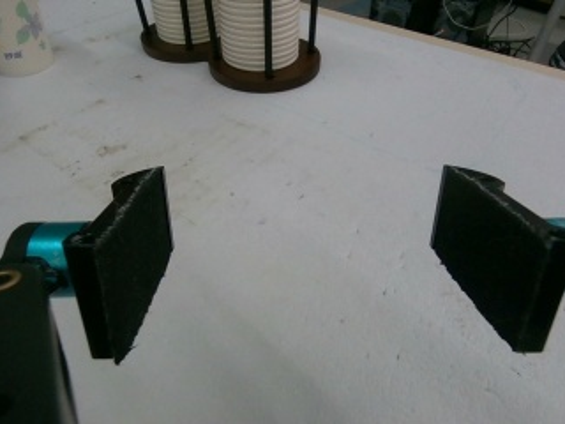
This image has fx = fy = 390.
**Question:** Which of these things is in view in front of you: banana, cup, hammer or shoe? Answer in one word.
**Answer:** Cup

**Question:** what is distance of the cup at (x=6, y=32) to the camera
[inches] Leave out the unit.
**Answer:** 13.2

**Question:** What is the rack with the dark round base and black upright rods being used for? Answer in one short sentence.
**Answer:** It is for keeping stacked items neatly upright.

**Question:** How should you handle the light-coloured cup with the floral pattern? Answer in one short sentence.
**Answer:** Grip it gently by its sides so that you don't crush it or tip it over.

